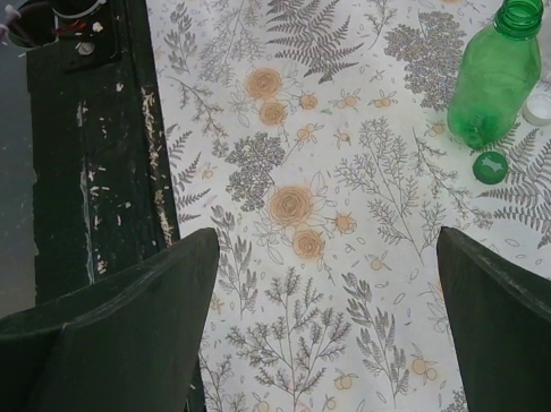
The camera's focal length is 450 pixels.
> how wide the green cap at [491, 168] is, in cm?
3.0
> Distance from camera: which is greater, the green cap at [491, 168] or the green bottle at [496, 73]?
green cap
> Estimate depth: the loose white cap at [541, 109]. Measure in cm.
42.8
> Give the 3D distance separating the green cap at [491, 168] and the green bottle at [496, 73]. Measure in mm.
106
